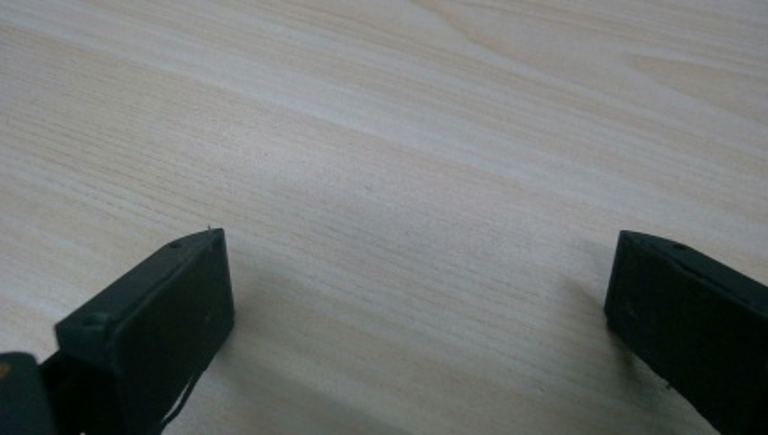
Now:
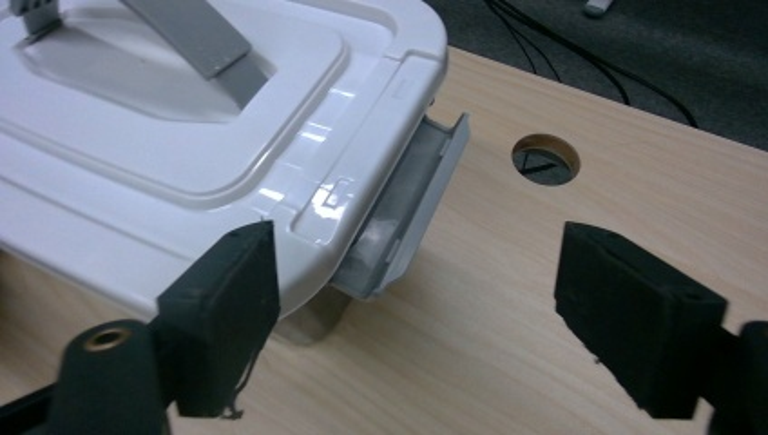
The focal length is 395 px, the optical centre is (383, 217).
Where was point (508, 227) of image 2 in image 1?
out of view
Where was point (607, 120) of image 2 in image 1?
out of view
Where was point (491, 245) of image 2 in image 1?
out of view
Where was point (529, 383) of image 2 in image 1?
out of view
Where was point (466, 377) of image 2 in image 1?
out of view
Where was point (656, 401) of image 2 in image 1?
on the gripper
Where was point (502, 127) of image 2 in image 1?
out of view
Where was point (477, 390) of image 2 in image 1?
out of view
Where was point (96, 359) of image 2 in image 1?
on the gripper
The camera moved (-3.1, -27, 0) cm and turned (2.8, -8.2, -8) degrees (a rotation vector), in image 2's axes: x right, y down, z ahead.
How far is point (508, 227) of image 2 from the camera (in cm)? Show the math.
In image 1: out of view, so can't triangulate
Depth by eye ≈ 26.6 cm
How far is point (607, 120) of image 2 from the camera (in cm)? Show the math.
In image 1: out of view, so can't triangulate
Depth by eye ≈ 31.1 cm
